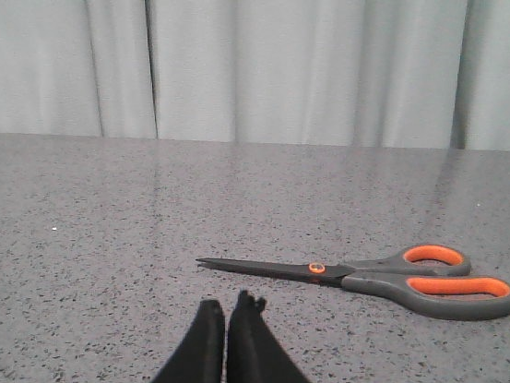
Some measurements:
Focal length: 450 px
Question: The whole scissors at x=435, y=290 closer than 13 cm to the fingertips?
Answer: No

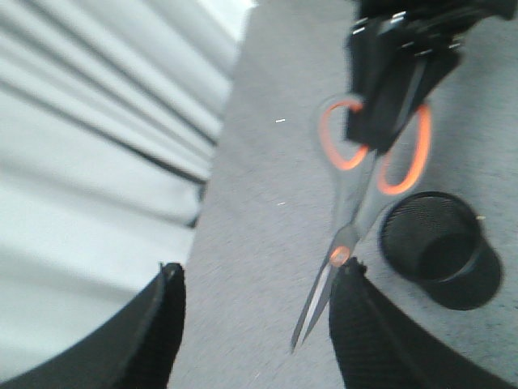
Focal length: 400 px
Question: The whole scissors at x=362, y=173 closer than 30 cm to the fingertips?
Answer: Yes

